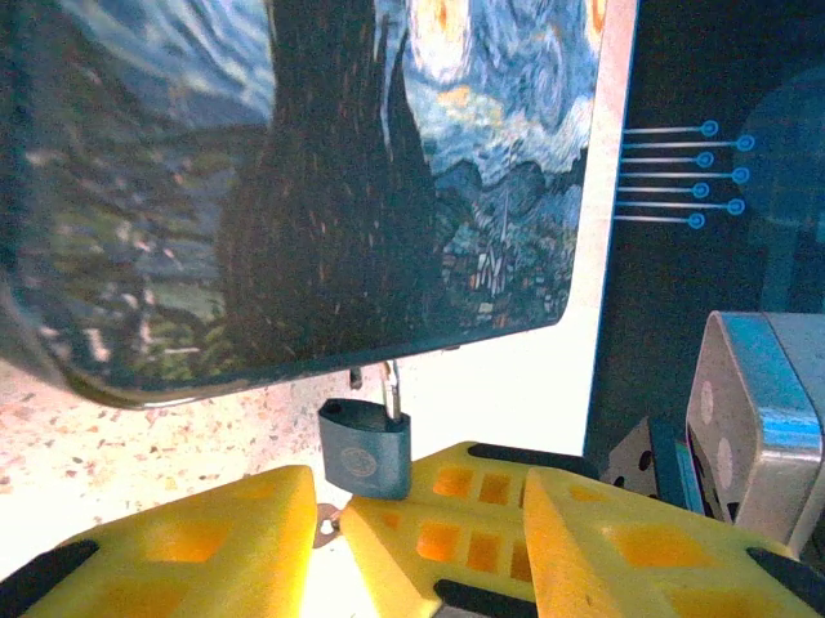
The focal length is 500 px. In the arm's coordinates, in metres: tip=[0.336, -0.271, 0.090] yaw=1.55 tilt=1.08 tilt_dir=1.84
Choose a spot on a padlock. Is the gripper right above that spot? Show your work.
Padlock: at (368, 444)
Where the gripper would land: (160, 405)
Gap right in the picture: about 0.022 m
Gap up in the picture: about -0.008 m
Picture right, in the arm's axes = (cos(yaw), sin(yaw)) = (cos(1.55), sin(1.55)) = (0.021, 1.000)
Picture up, in the arm's axes = (-sin(yaw), cos(yaw)) = (-1.000, 0.021)
Move = gap right * picture right + gap up * picture up = 0.022 * (0.021, 1.000) + (-0.008) * (-1.000, 0.021) = (0.008, 0.022) m
Target = tip + move = (0.336, -0.271) + (0.008, 0.022) = (0.344, -0.249) m
Distance to move = sqrt(0.008^2 + 0.022^2) = 0.023 m
Lined up (within 0.02 m)? 0.023 >= 0.02, so no
